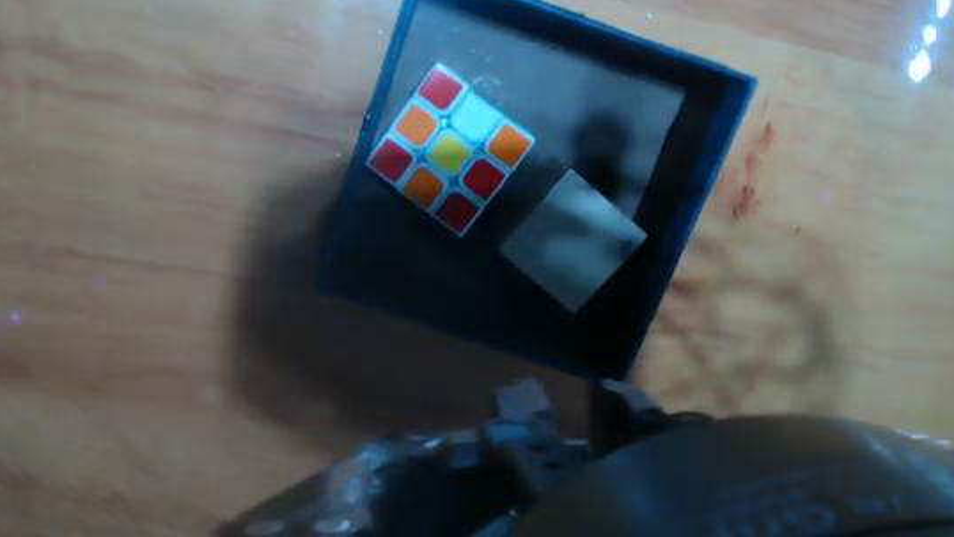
How far apart are the grey block at (578, 236) and the multicoloured puzzle cube at (447, 155) in real space, point to point in inches?

The direct distance between the grey block at (578, 236) and the multicoloured puzzle cube at (447, 155) works out to 2.8in.

Would a ruler show the multicoloured puzzle cube at (447, 155) as wider than 3in? True or false?

False

What gripper opening do I need for the grey block at (578, 236) in inches?

For the grey block at (578, 236), the width is 1.8in.

What is the distance between the camera and the multicoloured puzzle cube at (447, 155) in inches?

The z-distance from the camera to the multicoloured puzzle cube at (447, 155) is 13.7in.

Work out how far the grey block at (578, 236) is from the camera's viewpoint. Answer in inches.

The image puts the grey block at (578, 236) at a depth of 14.4in.

